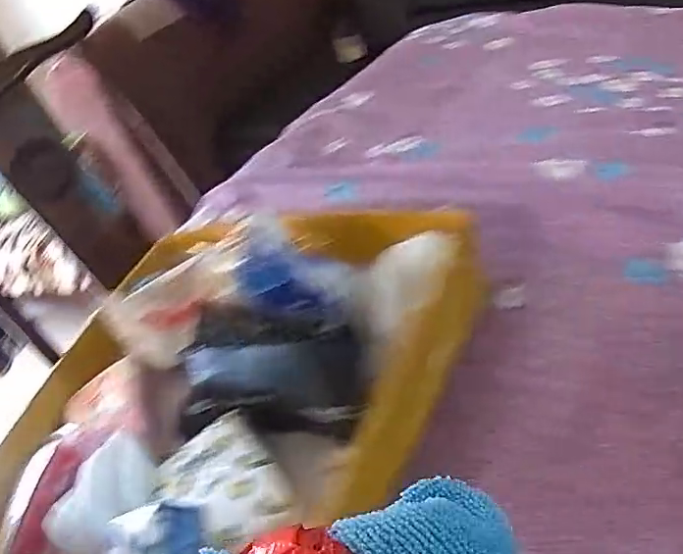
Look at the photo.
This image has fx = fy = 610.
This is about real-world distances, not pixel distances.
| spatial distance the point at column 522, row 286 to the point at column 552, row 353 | 2.0 inches. |
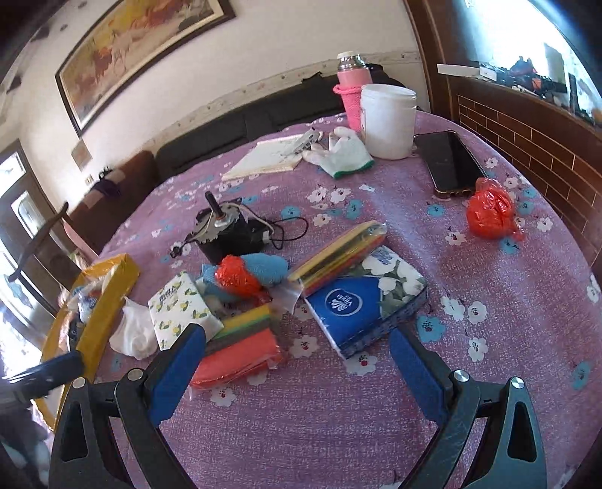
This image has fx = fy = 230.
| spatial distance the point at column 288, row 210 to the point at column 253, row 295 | 5.2 inches. |
